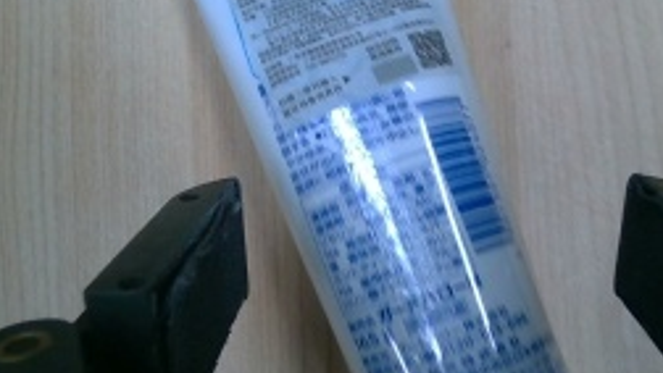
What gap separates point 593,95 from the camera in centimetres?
13.8

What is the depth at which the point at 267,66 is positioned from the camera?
118 mm

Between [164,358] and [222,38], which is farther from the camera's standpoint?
[222,38]

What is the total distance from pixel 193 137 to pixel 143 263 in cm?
7.1

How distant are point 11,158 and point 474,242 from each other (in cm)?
10.6

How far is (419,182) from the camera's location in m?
0.11

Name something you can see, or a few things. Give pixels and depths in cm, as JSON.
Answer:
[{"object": "white tube", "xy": [380, 182], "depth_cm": 10.7}]

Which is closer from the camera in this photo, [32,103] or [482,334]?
[482,334]

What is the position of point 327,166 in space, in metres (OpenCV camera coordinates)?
(0.000, -0.004, 0.111)

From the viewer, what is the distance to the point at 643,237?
0.286ft

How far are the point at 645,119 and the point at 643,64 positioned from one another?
0.047ft

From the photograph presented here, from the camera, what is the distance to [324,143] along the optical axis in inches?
4.39

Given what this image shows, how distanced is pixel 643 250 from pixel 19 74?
137mm

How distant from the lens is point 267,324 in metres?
0.14

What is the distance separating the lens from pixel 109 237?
0.14 metres

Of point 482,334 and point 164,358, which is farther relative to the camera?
point 482,334

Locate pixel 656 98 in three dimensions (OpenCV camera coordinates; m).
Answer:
(0.083, -0.022, 0.138)

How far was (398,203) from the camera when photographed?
0.348ft
